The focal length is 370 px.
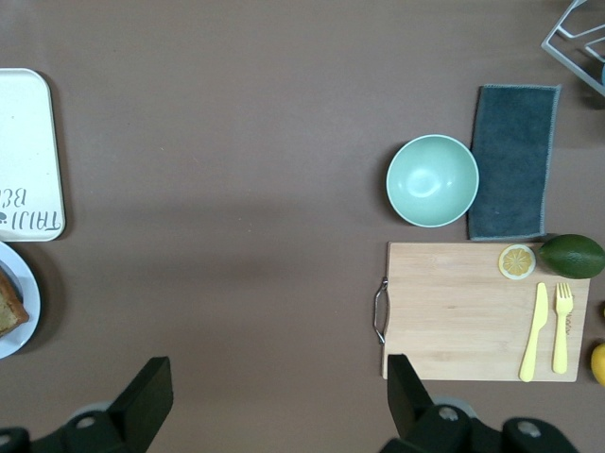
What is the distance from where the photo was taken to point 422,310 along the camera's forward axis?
1.967ft

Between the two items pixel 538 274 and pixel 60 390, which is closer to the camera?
pixel 538 274

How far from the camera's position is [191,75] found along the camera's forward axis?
0.553 meters

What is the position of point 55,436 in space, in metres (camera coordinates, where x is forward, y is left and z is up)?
(0.101, 0.069, -0.058)

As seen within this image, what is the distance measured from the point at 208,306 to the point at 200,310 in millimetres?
15

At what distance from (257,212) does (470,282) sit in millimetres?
362

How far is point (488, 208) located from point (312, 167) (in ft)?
0.941

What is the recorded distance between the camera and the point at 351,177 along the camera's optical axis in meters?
0.575

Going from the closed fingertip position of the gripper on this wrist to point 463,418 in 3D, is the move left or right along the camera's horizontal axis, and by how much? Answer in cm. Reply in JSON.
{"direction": "right", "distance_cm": 5.5}

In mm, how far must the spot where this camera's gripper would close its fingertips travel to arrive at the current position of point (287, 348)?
482

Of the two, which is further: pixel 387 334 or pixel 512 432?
pixel 387 334

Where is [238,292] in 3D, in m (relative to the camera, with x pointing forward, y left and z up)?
(0.607, 0.109, -0.107)

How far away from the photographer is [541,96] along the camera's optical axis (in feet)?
1.802

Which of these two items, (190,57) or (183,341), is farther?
(183,341)

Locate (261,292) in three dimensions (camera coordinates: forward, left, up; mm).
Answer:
(607, 72, -107)

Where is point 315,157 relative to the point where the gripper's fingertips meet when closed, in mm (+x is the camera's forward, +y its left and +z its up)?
(407, -27, 170)

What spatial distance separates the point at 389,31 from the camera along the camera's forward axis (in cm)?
53.9

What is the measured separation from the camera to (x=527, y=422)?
0.314 ft

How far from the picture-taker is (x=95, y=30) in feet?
1.784

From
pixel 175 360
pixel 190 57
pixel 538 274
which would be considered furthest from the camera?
pixel 175 360

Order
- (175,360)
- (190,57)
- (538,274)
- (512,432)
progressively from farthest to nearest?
1. (175,360)
2. (538,274)
3. (190,57)
4. (512,432)

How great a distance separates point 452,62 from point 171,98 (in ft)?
1.408

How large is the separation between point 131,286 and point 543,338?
692mm

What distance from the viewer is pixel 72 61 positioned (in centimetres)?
55.1

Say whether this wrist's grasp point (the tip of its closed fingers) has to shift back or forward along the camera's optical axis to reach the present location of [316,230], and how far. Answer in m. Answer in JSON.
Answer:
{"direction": "forward", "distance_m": 0.426}

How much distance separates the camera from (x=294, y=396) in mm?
637

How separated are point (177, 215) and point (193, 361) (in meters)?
0.255
